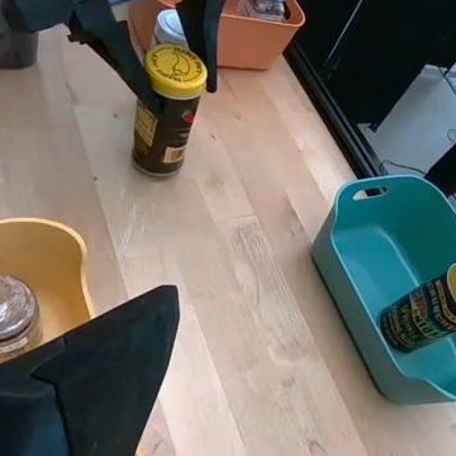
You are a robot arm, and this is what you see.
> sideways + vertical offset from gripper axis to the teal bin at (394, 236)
Right: 0.117m, down: 0.113m
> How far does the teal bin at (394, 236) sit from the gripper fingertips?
0.371m
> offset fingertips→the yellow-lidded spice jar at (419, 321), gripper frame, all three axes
Right: 0.109m, down: 0.141m, forward: 0.206m
